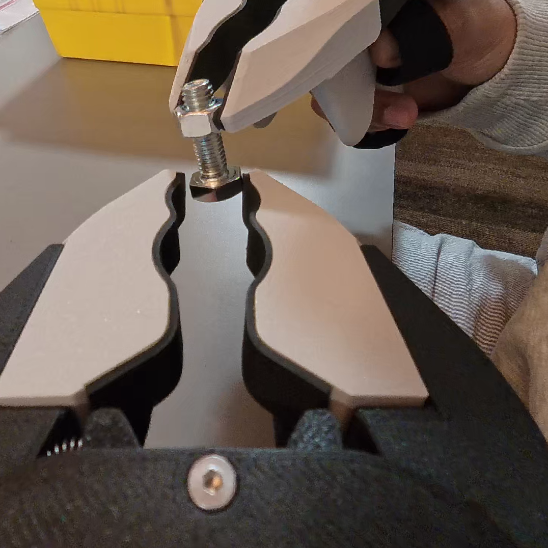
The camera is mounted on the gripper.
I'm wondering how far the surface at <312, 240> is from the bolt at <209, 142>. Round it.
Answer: 5 centimeters
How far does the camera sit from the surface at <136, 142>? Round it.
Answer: 29 centimeters
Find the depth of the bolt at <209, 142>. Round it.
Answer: 12 centimeters
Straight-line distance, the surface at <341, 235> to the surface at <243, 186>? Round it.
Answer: 4 centimeters
